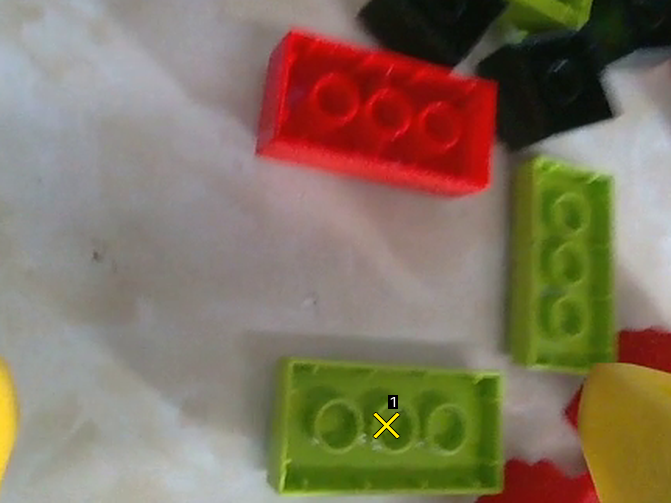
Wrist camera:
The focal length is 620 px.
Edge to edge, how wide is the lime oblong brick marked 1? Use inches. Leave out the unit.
1.2
